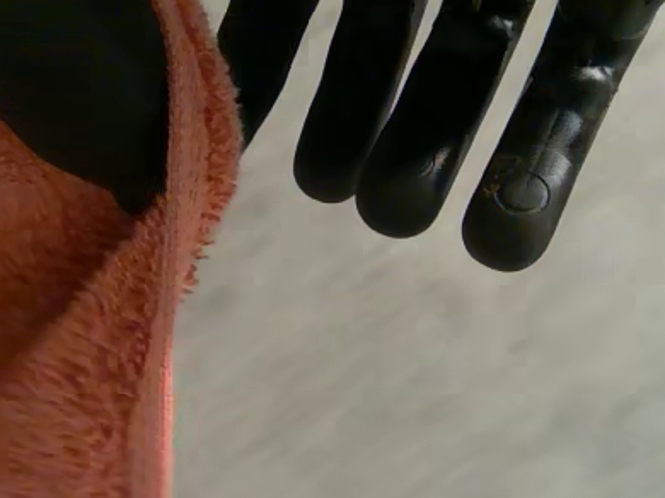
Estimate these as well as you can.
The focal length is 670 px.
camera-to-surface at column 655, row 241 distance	578mm.
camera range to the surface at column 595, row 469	553mm.
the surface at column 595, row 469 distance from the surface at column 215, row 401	316mm.
